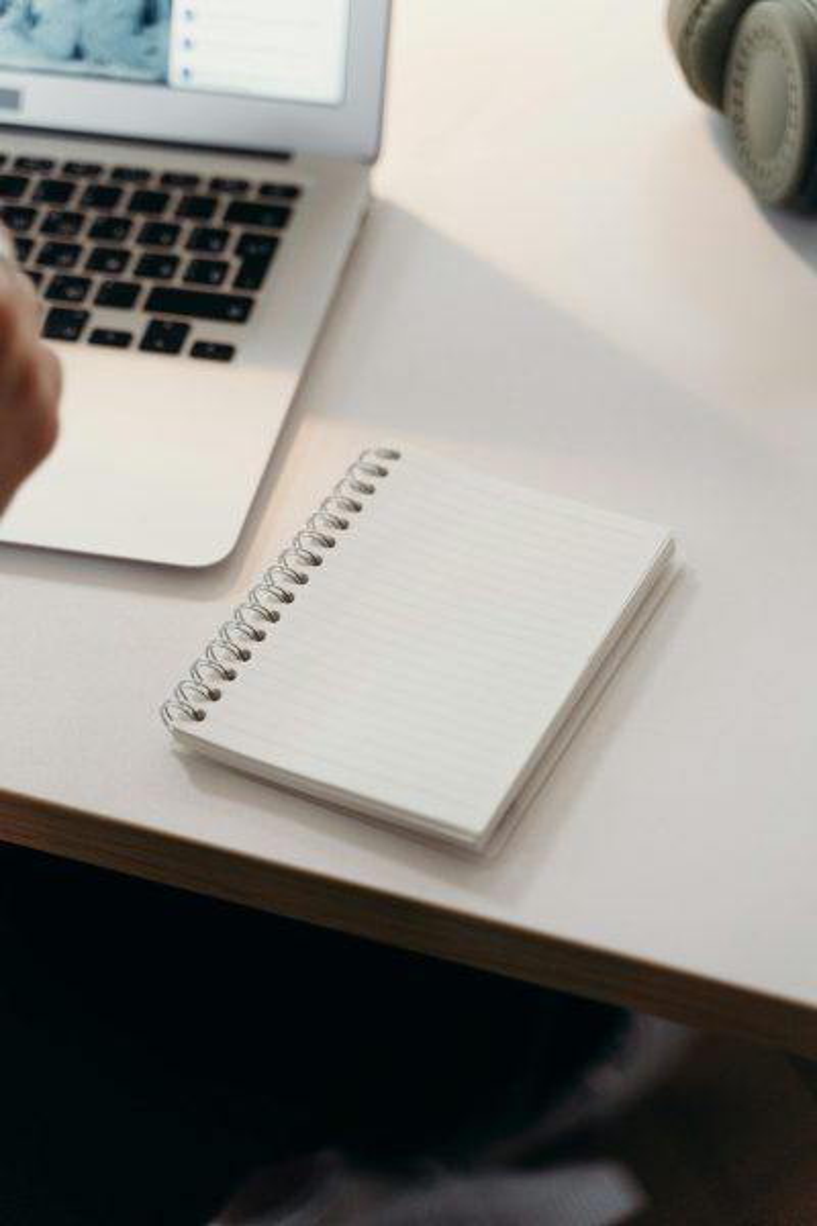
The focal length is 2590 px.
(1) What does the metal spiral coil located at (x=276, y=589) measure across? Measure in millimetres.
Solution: 12 mm
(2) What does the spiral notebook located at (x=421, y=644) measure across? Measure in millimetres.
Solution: 118 mm
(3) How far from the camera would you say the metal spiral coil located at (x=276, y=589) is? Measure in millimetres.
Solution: 818 mm
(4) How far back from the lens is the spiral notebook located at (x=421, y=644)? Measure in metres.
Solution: 0.795 m
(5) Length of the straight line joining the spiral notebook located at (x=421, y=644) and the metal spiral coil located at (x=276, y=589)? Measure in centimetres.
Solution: 5.4 cm
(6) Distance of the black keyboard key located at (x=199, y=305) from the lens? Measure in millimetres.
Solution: 923 mm
